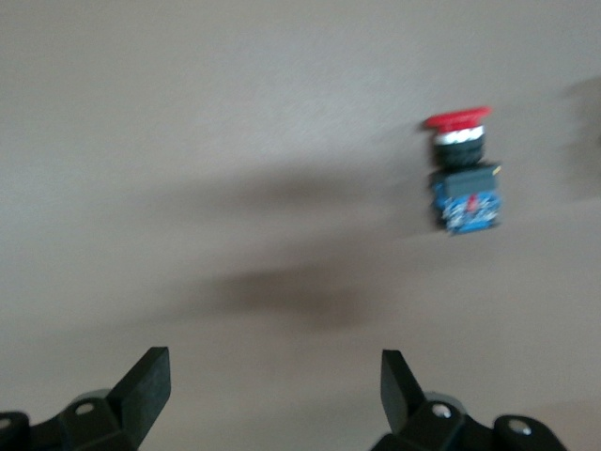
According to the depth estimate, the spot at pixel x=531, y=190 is 260 mm from the camera.
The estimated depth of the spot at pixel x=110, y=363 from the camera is 292 mm.
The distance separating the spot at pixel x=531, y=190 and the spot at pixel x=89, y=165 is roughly 320 mm.
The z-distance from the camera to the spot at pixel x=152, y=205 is 266 mm.
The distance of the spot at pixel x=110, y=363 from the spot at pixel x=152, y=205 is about 137 mm.
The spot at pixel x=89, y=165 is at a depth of 261 mm.
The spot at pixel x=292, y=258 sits 272 mm from the camera.
